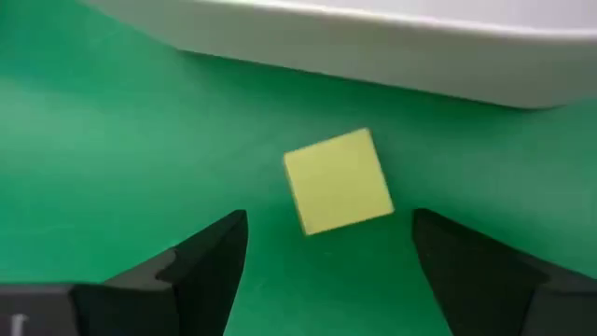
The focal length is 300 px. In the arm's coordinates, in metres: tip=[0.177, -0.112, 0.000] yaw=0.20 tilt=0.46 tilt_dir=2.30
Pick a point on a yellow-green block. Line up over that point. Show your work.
Yellow-green block: pixel (340, 192)
Where the gripper would land: (329, 220)
Error right in the image ≈ 0.004 m
Error up in the image ≈ 0.011 m
Image right, in the arm's axes = (cos(yaw), sin(yaw)) = (cos(0.20), sin(0.20)) = (0.980, 0.199)
Image up, in the arm's axes = (-sin(yaw), cos(yaw)) = (-0.199, 0.980)
Move = error right × image right + error up × image up = 0.004 × (0.980, 0.199) + 0.011 × (-0.199, 0.980) = (0.002, 0.012) m
Target = tip + move = (0.177, -0.112) + (0.002, 0.012) = (0.179, -0.100) m
Length of the move = √(0.002² + 0.012²) = 0.012 m
Lined up already (within 0.02 m)? 0.012 < 0.02, so yes
